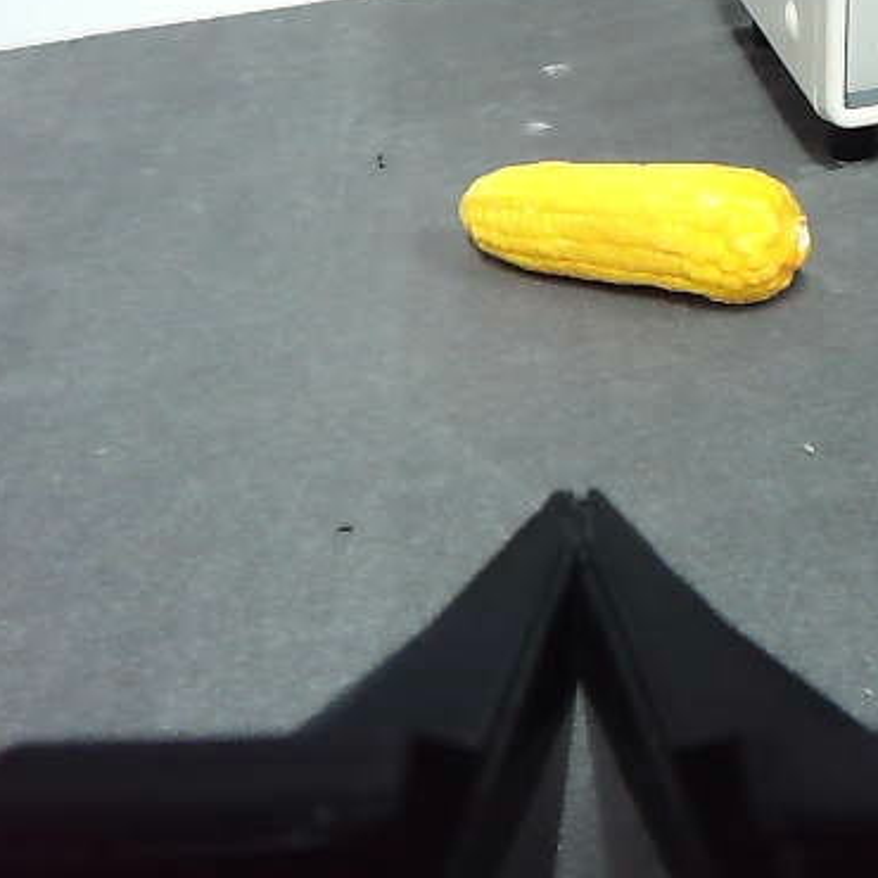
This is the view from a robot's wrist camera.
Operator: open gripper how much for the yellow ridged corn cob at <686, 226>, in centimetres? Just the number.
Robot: 4
